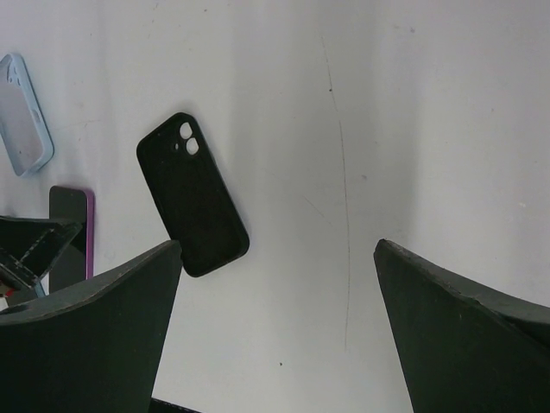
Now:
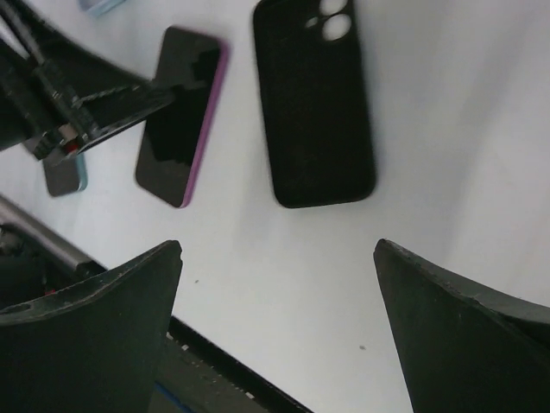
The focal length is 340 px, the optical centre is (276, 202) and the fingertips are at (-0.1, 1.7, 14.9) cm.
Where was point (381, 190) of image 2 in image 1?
[253, 245]
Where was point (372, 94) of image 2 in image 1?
[228, 183]
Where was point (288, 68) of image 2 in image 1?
[170, 180]
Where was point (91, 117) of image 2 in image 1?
[30, 271]
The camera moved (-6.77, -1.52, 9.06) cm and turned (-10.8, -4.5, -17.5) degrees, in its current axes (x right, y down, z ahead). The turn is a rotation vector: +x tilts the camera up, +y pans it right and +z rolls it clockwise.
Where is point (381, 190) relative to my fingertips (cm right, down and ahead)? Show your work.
In image 1: (253, 245)
Lens distortion: small
Corrected for the turn = (253, 245) rotated by (10.8, 4.5, 17.5) degrees = (277, 177)
Parallax in x = 277 − 381 = -104 px
Pixels from centre = 277 − 276 = 1 px
Depth = (focal length × move right − pixels from centre × move ahead) / parallax = (340 × (-6.77) − 1 × 9.06) / (-104) = (-2301.8 − 9.06) / (-104) = -2310.86 / (-104) = 22.2 cm
Right of the camera = (x − centre x) × depth / focal length = (381 − 276) × 22.2 / 340 = 6.9 cm
Down from the camera = (y − centre y) × depth / focal length = (190 − 202) × 22.2 / 340 = -0.8 cm
Offset = (right, down, depth) − fingertips = (6.9, -0.8, 22.2) − (-0.1, 1.7, 14.9) = (7.0, -2.5, 7.3) cm
Would the fingertips close on that exact spot? no
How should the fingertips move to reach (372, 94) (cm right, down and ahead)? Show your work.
In image 1: (228, 183)
Lens distortion: small
Corrected for the turn = (228, 183) rotated by (10.8, 4.5, 17.5) degrees = (272, 109)
Parallax in x = 272 − 372 = -100 px
Pixels from centre = 272 − 276 = -4 px
Depth = (focal length × move right − pixels from centre × move ahead) / parallax = (340 × (-6.77) − (-4) × 9.06) / (-100) = (-2301.8 − (-36.24)) / (-100) = -2265.56 / (-100) = 22.7 cm
Right of the camera = (x − centre x) × depth / focal length = (372 − 276) × 22.7 / 340 = 6.4 cm
Down from the camera = (y − centre y) × depth / focal length = (94 − 202) × 22.7 / 340 = -7.2 cm
Offset = (right, down, depth) − fingertips = (6.4, -7.2, 22.7) − (-0.1, 1.7, 14.9) = (6.5, -8.9, 7.8) cm
Would the fingertips close on that exact spot? no
